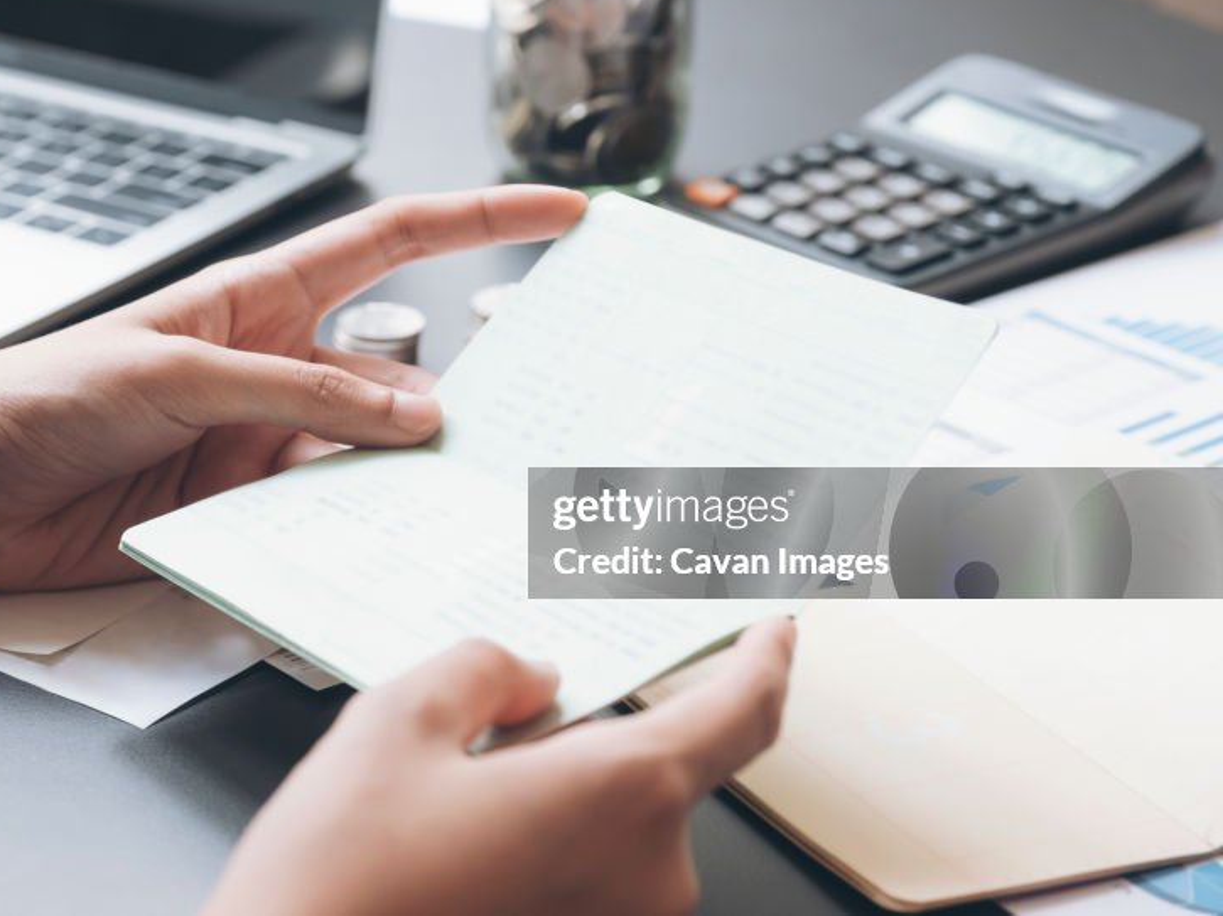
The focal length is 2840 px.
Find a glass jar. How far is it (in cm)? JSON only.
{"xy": [592, 9], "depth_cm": 76.9}
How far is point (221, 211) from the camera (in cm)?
76.6
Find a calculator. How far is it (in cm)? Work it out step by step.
Pixel: (967, 179)
Edge pixels: (684, 210), (1206, 157)
Apparent size = sqrt((1206 - 684)^2 + (210 - 157)^2) = 525 px
Physical size ≈ 14.4 cm
Depth = focal length * physical size / apparent size = 2840 * 14.4 / 525 = 77.9 cm
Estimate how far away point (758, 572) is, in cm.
58.4
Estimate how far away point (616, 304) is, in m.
0.638
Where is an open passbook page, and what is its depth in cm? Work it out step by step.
Pixel: (572, 397)
Edge pixels: (226, 611), (959, 307)
Apparent size = sqrt((959 - 226)^2 + (611 - 307)^2) = 794 px
Physical size ≈ 17.0 cm
Depth = focal length * physical size / apparent size = 2840 * 17.0 / 794 = 60.8 cm
